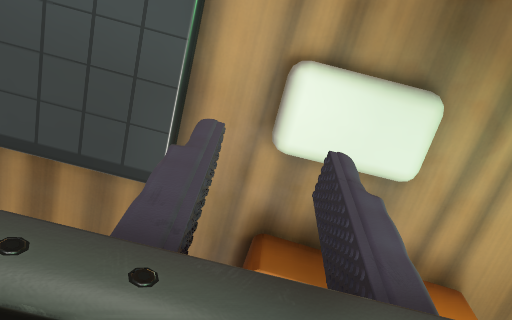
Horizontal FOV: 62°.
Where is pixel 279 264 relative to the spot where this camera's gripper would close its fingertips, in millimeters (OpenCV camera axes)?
(10, 74, 115)

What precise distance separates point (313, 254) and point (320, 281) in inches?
1.23

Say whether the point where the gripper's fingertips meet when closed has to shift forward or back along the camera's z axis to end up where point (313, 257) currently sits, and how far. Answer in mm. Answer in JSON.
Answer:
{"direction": "forward", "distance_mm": 137}

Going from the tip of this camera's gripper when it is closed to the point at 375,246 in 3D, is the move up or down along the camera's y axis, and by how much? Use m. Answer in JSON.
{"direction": "down", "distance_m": 0.023}

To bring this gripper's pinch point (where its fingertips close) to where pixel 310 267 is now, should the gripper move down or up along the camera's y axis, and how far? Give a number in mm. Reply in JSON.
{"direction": "down", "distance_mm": 78}

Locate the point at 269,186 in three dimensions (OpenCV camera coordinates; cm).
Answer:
(1.0, 2.0, 31.9)

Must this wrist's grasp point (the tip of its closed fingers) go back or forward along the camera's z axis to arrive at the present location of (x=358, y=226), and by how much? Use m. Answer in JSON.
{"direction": "back", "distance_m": 0.060}

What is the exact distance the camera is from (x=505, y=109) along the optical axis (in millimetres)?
290

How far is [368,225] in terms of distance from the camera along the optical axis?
0.12 metres

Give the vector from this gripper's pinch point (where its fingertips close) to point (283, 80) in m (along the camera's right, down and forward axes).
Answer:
(0.012, -0.055, 0.103)

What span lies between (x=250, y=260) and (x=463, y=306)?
0.553 feet

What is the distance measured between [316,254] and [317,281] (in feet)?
0.11

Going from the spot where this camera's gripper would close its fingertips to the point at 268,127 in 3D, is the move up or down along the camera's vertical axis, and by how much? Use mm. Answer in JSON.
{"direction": "up", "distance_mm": 24}

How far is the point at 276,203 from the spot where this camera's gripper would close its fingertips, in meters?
0.14

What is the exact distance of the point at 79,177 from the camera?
0.32 meters

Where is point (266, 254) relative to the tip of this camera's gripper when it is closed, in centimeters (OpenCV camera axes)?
(0.1, 6.8, 12.1)

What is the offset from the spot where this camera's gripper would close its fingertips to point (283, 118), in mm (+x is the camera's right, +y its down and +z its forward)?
(12, -28, 91)

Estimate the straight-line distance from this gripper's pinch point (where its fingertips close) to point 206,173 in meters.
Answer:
0.06

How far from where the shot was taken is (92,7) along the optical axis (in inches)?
10.34

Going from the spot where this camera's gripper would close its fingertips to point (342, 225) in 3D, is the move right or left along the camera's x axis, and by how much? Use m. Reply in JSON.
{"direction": "right", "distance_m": 0.021}
